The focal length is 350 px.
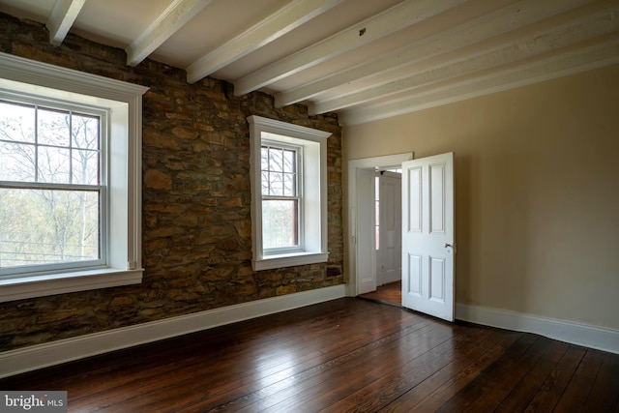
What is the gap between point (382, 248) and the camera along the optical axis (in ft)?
21.2

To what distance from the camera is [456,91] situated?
4199mm

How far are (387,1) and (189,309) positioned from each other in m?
3.46

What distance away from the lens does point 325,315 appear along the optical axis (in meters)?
4.43

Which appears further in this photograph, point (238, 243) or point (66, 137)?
point (238, 243)

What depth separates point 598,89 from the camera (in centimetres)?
334

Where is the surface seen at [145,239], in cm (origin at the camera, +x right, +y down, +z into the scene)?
(-163, 33, 345)

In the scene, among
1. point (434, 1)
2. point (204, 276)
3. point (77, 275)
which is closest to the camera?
point (434, 1)

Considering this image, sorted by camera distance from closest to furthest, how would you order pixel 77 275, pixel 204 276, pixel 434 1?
pixel 434 1, pixel 77 275, pixel 204 276

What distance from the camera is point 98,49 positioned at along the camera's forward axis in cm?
322

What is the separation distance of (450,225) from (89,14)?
4.09 m

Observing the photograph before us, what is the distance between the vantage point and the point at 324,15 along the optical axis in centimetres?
273

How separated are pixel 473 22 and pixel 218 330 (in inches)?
151

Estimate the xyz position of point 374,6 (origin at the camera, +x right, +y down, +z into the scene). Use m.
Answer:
(0.49, -1.50, 2.59)

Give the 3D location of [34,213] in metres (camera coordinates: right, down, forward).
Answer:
(-2.41, 0.06, 3.04)

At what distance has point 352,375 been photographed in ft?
9.15

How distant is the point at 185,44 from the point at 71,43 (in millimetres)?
966

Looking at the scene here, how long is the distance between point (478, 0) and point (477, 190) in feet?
7.30

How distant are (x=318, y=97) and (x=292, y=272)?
7.93ft

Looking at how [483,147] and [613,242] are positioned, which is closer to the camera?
[613,242]

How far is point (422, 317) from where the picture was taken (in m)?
4.29

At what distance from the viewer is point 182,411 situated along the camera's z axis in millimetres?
2293

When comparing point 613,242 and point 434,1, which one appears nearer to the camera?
point 434,1
